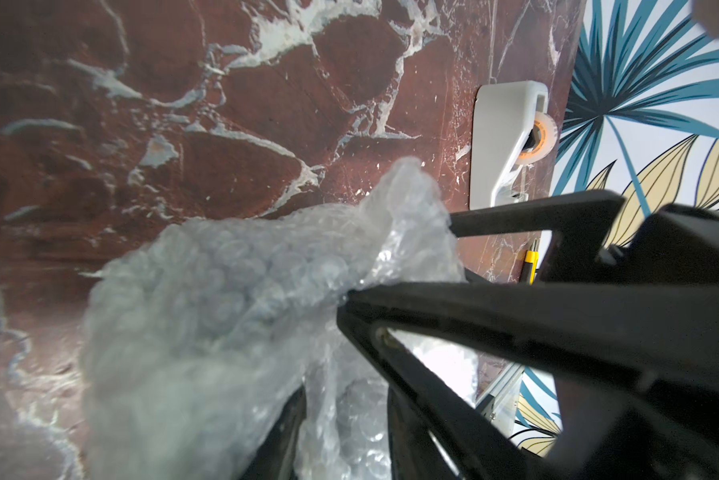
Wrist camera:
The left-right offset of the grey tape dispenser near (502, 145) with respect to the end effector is 15.5 cm to the right.
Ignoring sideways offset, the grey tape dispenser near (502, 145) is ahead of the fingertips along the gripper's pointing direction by 21.1 cm.
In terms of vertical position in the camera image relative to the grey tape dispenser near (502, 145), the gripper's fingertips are further down.
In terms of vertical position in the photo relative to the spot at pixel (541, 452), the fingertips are further up.
